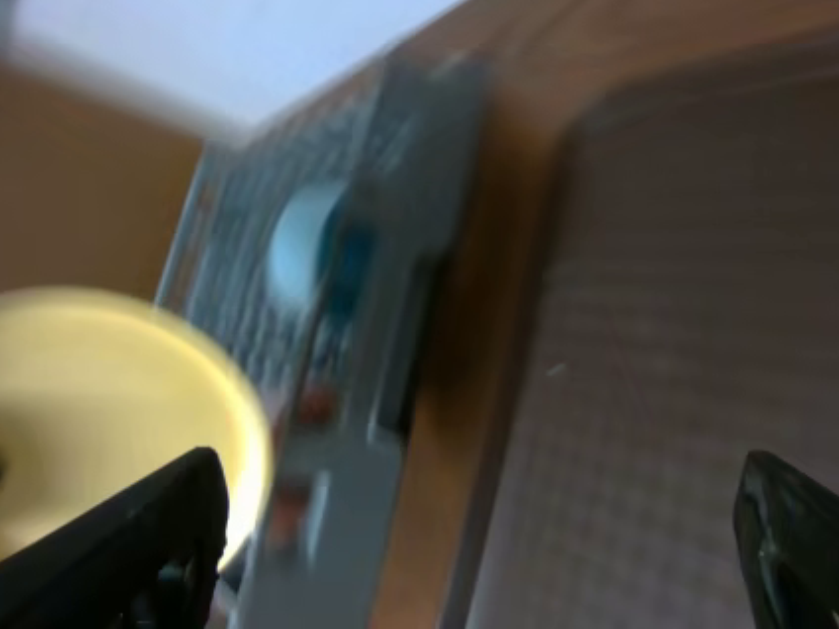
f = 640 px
To bring the tool in line with the yellow plate seen at (58, 378), nudge it left.
The forward offset of the yellow plate seen at (58, 378) from the gripper's fingertips along the tool axis is 208 mm.
